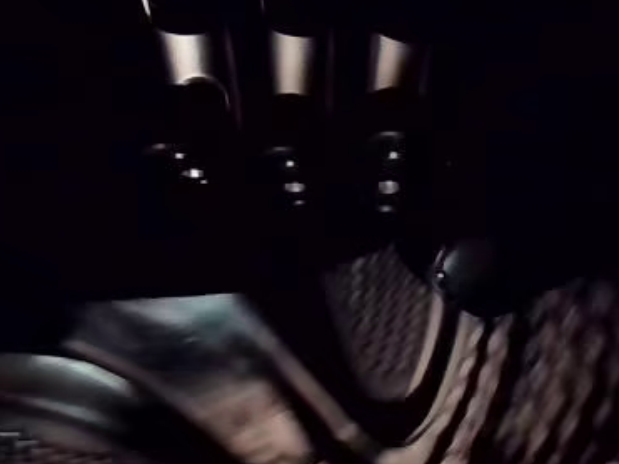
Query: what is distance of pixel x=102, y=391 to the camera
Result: 23.3 cm.
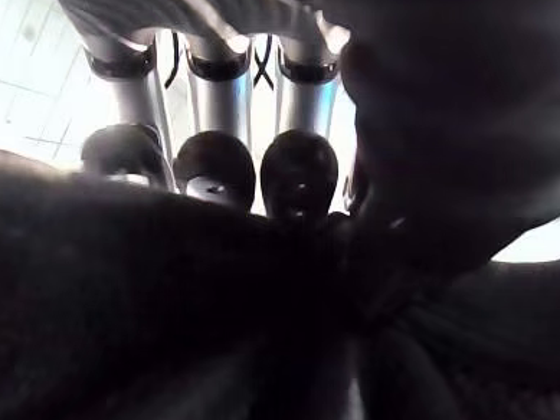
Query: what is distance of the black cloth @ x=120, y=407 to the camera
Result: 4.6 cm.
